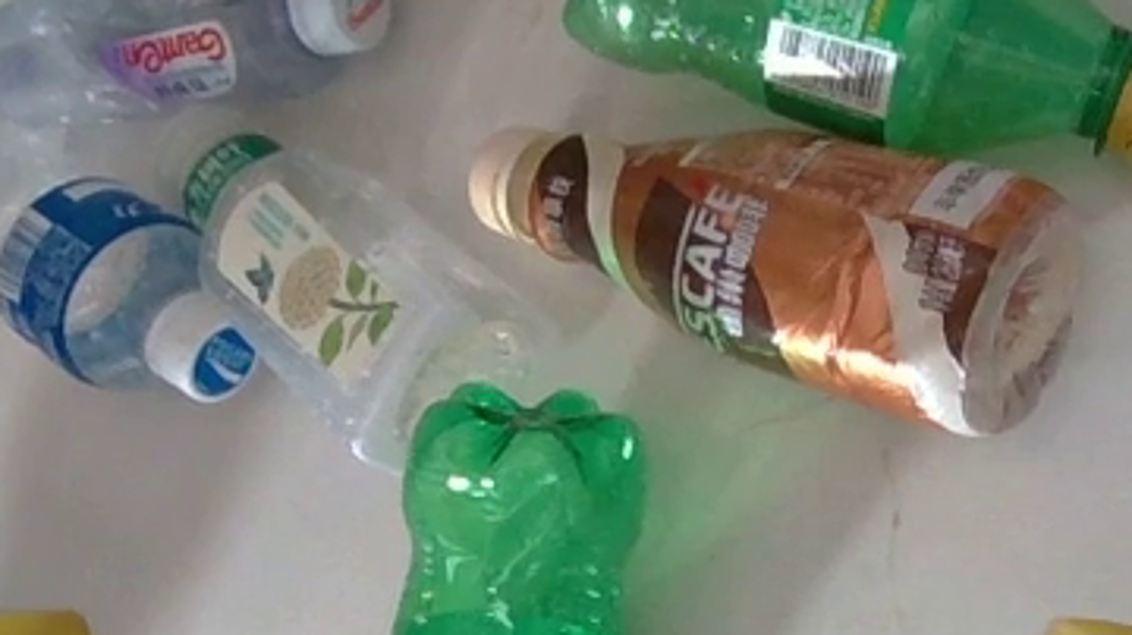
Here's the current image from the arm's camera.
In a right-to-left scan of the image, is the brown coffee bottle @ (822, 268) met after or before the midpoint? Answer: before
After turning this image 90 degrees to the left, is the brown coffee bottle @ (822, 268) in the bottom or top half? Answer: top
